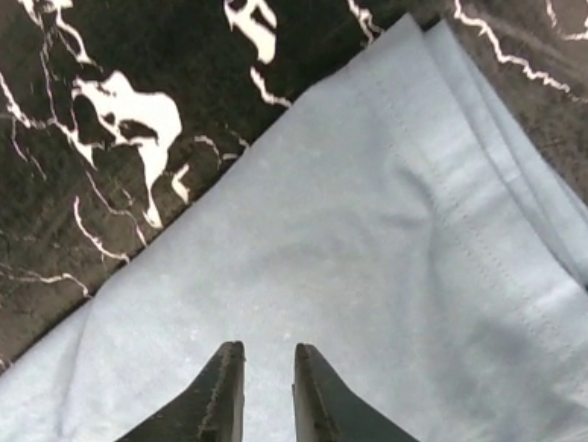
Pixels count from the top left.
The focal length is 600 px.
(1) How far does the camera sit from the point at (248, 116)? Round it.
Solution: 21 centimetres.
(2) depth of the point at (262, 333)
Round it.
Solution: 23 centimetres.
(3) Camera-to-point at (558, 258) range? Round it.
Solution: 22 centimetres.
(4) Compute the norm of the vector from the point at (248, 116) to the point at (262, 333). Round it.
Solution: 8 centimetres.
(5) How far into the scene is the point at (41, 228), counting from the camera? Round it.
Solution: 23 centimetres.
